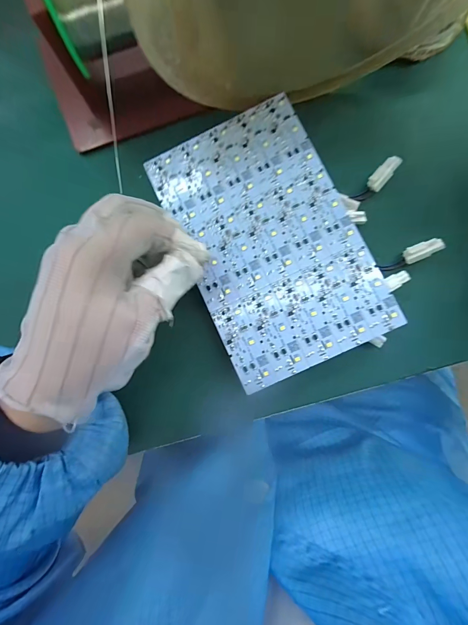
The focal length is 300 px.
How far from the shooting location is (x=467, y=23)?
259mm

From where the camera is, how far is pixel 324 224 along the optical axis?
8.60 inches

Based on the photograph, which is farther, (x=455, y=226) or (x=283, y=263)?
(x=455, y=226)

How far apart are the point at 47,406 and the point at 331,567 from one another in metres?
0.168

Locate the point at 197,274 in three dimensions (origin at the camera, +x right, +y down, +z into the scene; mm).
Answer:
(-22, -23, 184)

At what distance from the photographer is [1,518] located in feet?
0.482

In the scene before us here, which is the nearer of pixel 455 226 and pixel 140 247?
pixel 140 247

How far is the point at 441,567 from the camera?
0.478 feet

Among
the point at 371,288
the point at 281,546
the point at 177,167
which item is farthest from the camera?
the point at 177,167

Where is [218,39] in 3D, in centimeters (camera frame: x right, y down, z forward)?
(-0.9, -16.7, 18.6)

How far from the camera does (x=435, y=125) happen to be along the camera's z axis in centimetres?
25.7

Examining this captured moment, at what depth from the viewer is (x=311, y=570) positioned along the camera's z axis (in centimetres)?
16.3

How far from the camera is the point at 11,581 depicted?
199 millimetres

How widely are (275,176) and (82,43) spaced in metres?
0.144

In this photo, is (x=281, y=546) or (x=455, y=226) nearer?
(x=281, y=546)

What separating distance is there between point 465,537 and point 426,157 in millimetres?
269

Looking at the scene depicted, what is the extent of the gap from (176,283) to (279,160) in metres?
0.128

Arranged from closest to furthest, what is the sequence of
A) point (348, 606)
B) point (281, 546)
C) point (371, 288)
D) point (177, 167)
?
point (348, 606) < point (281, 546) < point (371, 288) < point (177, 167)

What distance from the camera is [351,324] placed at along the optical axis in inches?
8.28

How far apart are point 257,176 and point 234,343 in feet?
0.408

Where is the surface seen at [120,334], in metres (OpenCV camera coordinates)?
(-0.054, 0.011, 0.146)

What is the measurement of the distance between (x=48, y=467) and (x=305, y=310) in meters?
0.178

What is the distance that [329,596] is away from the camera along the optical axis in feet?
0.486
